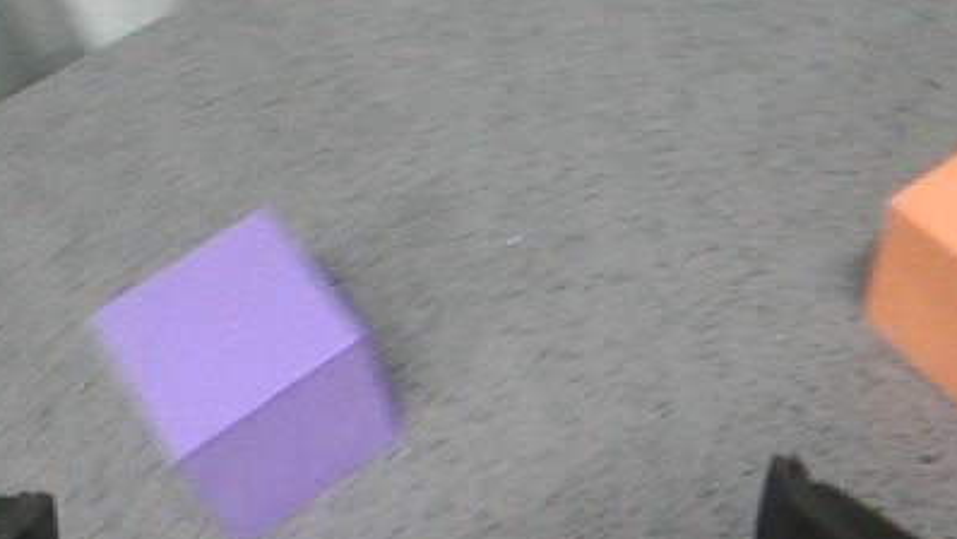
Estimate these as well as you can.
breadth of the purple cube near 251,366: 0.062 m
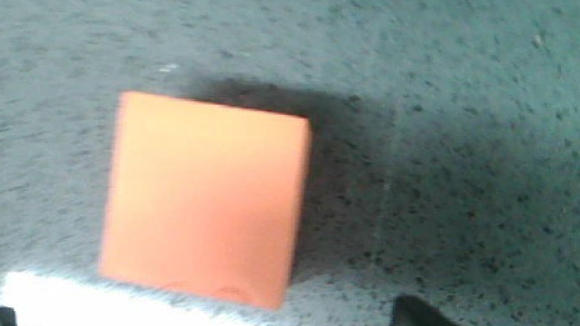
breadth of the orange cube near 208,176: 0.059 m
